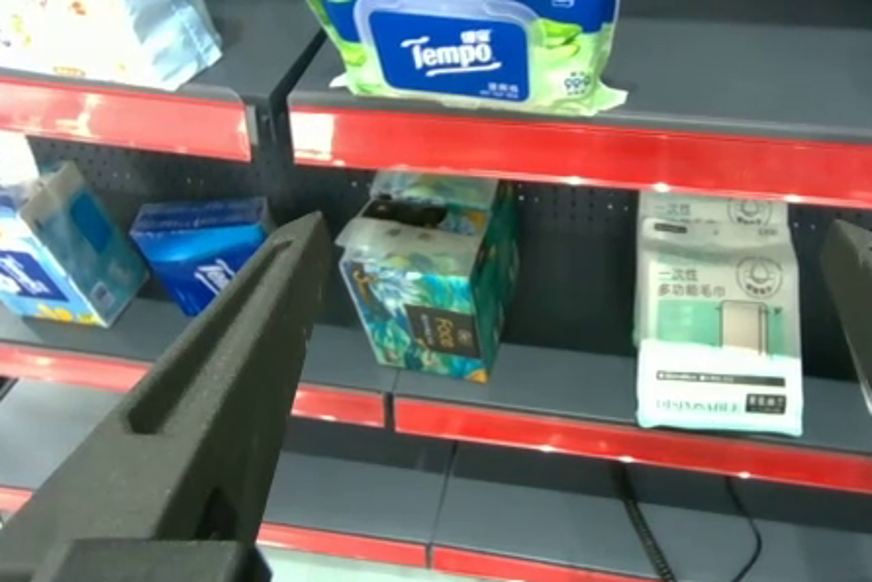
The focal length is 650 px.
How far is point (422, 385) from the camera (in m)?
0.70
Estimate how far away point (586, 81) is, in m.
0.38
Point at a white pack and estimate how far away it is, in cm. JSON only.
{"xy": [718, 269], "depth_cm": 69.2}
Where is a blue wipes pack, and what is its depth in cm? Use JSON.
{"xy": [200, 238], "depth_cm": 67.9}
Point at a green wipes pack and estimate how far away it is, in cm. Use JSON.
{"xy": [469, 26], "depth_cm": 35.4}
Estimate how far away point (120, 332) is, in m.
0.74
